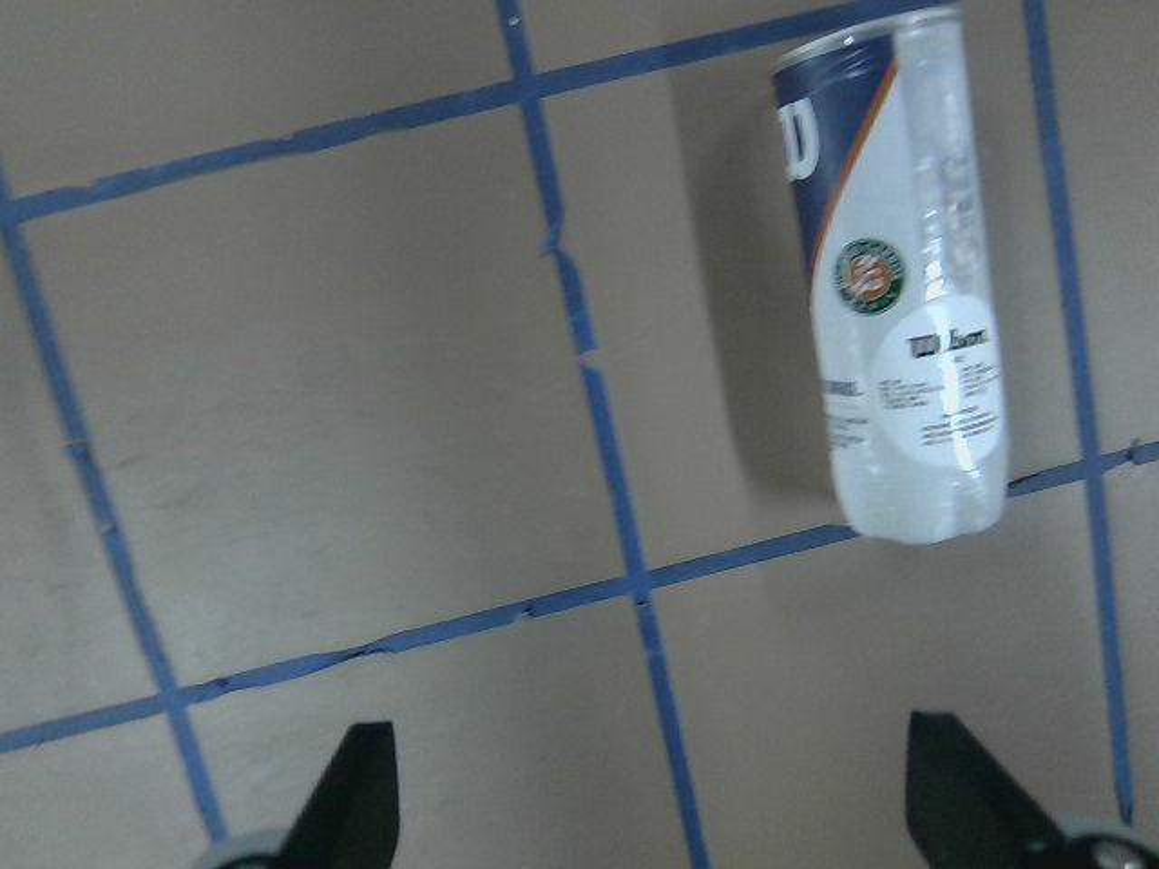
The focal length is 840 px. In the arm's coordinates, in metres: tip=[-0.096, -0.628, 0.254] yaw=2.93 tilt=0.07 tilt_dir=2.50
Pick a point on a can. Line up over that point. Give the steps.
Can: at (875, 95)
Going straight down, the gripper lands at: (578, 491)
Error right in the picture ≈ 0.113 m
Error up in the picture ≈ 0.165 m
Picture right, in the arm's axes = (cos(yaw), sin(yaw)) = (cos(2.93), sin(2.93)) = (-0.978, 0.210)
Picture up, in the arm's axes = (-sin(yaw), cos(yaw)) = (-0.210, -0.978)
Move = error right × picture right + error up × picture up = 0.113 × (-0.978, 0.210) + 0.165 × (-0.210, -0.978) = (-0.145, -0.138) m
Goal = tip + move = (-0.096, -0.628) + (-0.145, -0.138) = (-0.241, -0.766) m
Length of the move = √((-0.145)² + (-0.138)²) = 0.200 m
Lined up before moving (within 0.02 m)? 0.200 ≥ 0.02, so no
